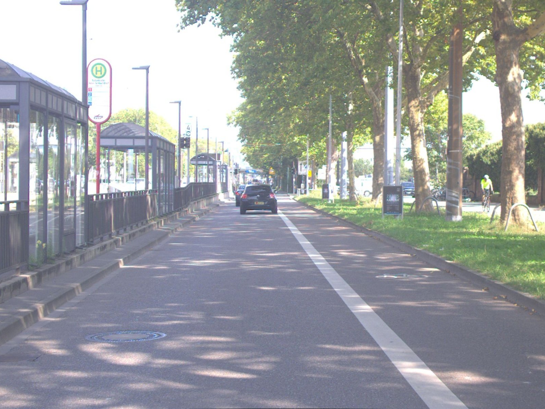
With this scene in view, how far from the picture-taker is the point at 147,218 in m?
30.0

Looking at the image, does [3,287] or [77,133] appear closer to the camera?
[3,287]

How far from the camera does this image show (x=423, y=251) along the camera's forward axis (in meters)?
22.9

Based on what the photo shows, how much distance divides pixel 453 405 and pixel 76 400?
2.64 metres

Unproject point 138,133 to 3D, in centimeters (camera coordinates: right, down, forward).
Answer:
(-477, -251, 4172)

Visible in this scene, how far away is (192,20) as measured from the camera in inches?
1106

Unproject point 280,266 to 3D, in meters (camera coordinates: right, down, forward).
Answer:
(0.13, 1.08, 20.57)

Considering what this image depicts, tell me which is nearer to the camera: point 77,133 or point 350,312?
point 350,312

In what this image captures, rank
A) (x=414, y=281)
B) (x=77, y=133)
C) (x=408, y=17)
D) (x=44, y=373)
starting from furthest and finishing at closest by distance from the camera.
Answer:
1. (x=408, y=17)
2. (x=77, y=133)
3. (x=414, y=281)
4. (x=44, y=373)

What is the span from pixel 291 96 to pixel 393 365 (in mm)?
64507

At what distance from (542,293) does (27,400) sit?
7321mm

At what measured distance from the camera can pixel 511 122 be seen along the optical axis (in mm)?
29403

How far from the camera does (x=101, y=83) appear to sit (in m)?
25.0

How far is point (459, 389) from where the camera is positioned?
848 cm

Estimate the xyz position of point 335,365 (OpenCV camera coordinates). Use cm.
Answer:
(52, 132, 970)

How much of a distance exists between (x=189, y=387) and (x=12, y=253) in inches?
233

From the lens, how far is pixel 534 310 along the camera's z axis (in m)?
13.3

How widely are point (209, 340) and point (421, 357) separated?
2.30 metres

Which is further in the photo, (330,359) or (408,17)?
(408,17)

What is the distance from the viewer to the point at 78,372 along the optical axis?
9.57 m

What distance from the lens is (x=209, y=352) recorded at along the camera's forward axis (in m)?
10.4

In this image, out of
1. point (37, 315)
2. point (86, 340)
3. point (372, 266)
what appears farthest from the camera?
point (372, 266)

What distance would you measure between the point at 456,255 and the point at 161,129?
1961cm
